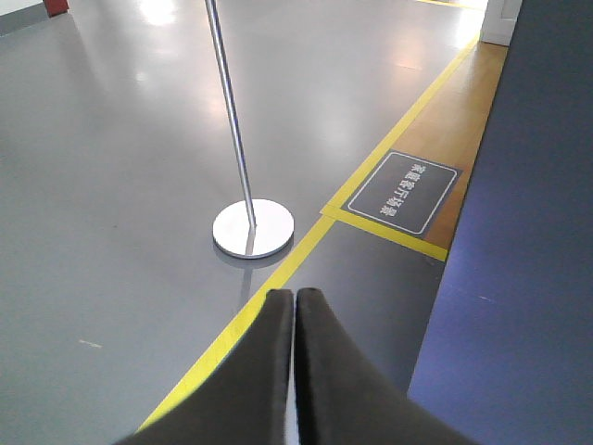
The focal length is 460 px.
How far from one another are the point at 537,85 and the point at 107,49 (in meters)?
2.976

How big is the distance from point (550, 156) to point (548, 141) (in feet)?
0.058

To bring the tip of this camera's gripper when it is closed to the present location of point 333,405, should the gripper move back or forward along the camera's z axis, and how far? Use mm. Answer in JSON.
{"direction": "back", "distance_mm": 53}

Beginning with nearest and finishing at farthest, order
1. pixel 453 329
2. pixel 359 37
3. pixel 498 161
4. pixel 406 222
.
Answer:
pixel 498 161
pixel 453 329
pixel 406 222
pixel 359 37

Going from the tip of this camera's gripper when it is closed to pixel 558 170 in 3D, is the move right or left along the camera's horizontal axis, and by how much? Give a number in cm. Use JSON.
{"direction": "right", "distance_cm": 27.5}

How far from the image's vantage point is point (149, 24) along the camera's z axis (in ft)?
10.582

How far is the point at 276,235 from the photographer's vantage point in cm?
152.1

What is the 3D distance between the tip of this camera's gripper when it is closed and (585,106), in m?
0.434

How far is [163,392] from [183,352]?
0.115 m

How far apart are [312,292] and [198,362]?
121.3 cm

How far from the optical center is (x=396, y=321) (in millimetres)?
1294

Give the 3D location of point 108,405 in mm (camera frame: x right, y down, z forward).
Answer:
(-462, 487, 1148)

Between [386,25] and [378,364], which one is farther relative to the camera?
[386,25]

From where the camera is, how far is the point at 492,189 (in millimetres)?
537

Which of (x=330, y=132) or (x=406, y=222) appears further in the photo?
(x=330, y=132)

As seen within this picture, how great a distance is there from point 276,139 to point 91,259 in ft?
3.016

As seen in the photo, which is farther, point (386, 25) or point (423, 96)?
point (386, 25)

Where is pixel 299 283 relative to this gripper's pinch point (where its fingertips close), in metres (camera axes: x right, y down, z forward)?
(0.015, 0.197, 1.292)

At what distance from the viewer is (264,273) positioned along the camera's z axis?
4.759 feet

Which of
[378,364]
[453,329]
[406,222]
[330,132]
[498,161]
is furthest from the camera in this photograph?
[330,132]

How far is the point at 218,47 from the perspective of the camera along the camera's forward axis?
3.596 feet

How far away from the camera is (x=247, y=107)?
2281mm

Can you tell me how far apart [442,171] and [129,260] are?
3.990 feet

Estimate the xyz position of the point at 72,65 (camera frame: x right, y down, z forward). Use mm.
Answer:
(-1322, -864, 2742)

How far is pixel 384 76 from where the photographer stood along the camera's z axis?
2483 millimetres

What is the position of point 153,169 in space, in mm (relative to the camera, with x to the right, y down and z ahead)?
(-589, -170, 1907)

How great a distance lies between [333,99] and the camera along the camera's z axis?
2.305 metres
